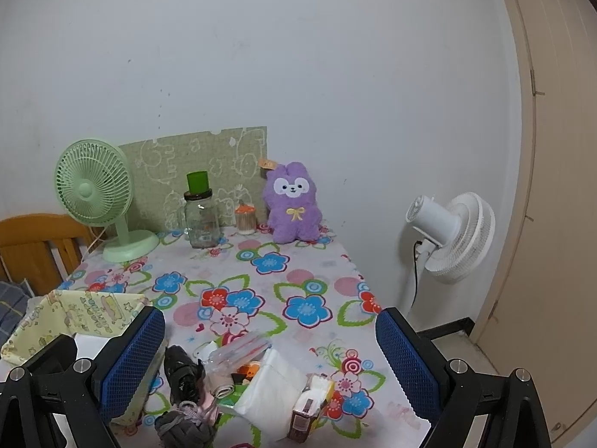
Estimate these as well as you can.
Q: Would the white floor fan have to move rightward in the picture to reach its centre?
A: no
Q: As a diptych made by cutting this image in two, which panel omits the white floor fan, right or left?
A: left
